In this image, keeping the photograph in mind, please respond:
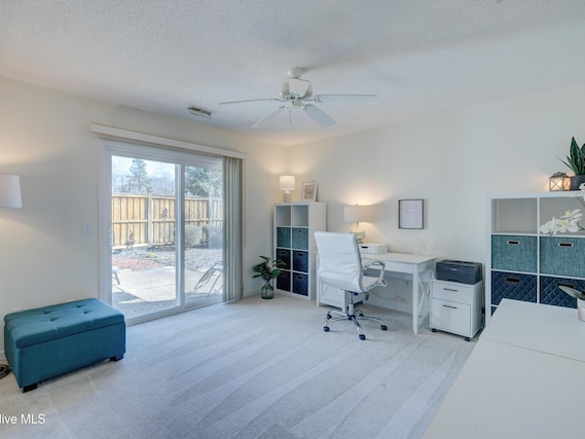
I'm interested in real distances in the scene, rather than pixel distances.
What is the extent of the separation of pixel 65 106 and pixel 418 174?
391cm

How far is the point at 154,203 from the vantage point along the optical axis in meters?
3.51

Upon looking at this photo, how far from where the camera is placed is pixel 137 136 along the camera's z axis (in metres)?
3.25

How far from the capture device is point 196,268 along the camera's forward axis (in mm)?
3970

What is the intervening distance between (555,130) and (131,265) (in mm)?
4525

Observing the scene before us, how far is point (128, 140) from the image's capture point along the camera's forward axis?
3.23 m

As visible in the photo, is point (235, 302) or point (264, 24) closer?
point (264, 24)

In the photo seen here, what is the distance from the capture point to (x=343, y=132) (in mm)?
4346

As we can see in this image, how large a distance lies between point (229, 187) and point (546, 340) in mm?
3678

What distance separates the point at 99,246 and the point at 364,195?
10.9 feet

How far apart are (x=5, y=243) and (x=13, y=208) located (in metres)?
0.38

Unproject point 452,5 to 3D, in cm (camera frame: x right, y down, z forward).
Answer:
(90, -121, 174)

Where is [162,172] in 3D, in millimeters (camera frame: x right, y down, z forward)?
(-1576, -574, 3587)

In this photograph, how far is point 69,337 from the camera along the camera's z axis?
2217 millimetres

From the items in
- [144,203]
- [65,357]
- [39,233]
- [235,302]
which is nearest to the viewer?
[65,357]

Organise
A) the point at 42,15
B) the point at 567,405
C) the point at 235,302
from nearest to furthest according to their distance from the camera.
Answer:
the point at 567,405 → the point at 42,15 → the point at 235,302

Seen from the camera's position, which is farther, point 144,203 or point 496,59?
point 144,203

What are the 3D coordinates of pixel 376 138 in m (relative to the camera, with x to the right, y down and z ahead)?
(1.14, -1.11, 4.15)

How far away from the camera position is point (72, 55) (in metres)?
2.14

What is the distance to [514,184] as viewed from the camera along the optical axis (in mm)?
3146

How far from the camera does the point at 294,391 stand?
213 centimetres

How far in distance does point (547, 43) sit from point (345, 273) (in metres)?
2.35

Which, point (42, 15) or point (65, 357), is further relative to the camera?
point (65, 357)
